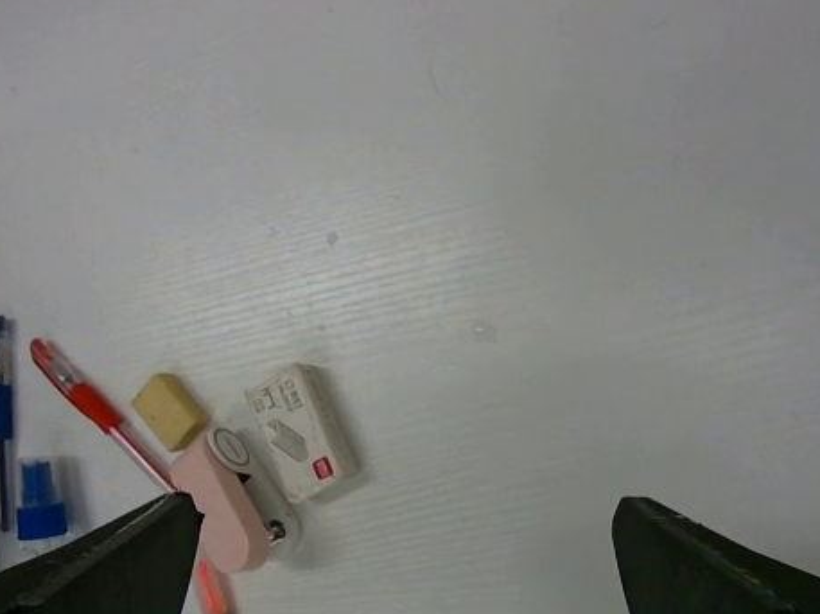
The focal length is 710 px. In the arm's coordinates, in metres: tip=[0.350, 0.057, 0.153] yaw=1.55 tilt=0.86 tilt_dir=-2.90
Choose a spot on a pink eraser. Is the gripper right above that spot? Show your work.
Pink eraser: pixel (237, 505)
Spot straight below the gripper: (515, 450)
Gap right in the picture ≈ -0.113 m
Gap up in the picture ≈ -0.022 m
Picture right, in the arm's axes = (cos(yaw), sin(yaw)) = (cos(1.55), sin(1.55)) = (0.021, 1.000)
Picture up, in the arm's axes = (-sin(yaw), cos(yaw)) = (-1.000, 0.021)
Move = gap right × picture right + gap up × picture up = -0.113 × (0.021, 1.000) + (-0.022) × (-1.000, 0.021) = (0.020, -0.113) m
Target = tip + move = (0.350, 0.057) + (0.020, -0.113) = (0.370, -0.056) m
Distance to move = √(0.020² + (-0.113)²) = 0.115 m
Lined up (within 0.02 m)? 0.115 ≥ 0.02, so no
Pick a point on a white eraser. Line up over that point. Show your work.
White eraser: pixel (298, 433)
Spot straight below the gripper: (515, 450)
Gap right in the picture ≈ -0.091 m
Gap up in the picture ≈ 0.007 m
Picture right, in the arm's axes = (cos(yaw), sin(yaw)) = (cos(1.55), sin(1.55)) = (0.021, 1.000)
Picture up, in the arm's axes = (-sin(yaw), cos(yaw)) = (-1.000, 0.021)
Move = gap right × picture right + gap up × picture up = -0.091 × (0.021, 1.000) + 0.007 × (-1.000, 0.021) = (-0.009, -0.091) m
Target = tip + move = (0.350, 0.057) + (-0.009, -0.091) = (0.341, -0.034) m
Distance to move = √((-0.009)² + (-0.091)²) = 0.091 m
Lined up before the move (within 0.02 m)? 0.091 ≥ 0.02, so no
